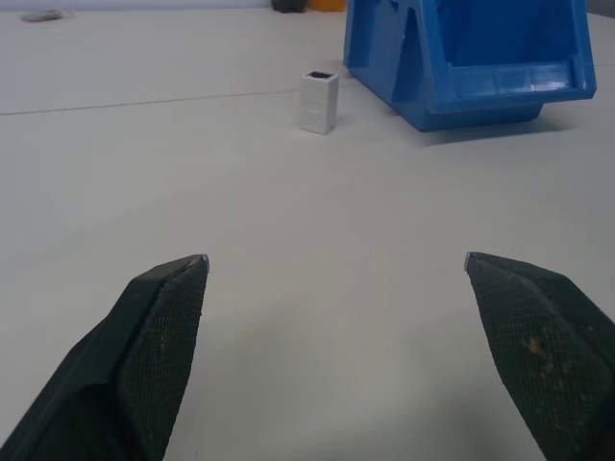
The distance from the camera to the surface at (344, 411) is 4.1 in.
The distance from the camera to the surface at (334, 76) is 9.2 in.
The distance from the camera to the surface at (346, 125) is 10.2 in.
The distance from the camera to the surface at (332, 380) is 4.4 in.
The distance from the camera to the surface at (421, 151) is 9.2 in.
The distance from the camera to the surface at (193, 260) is 3.7 in.
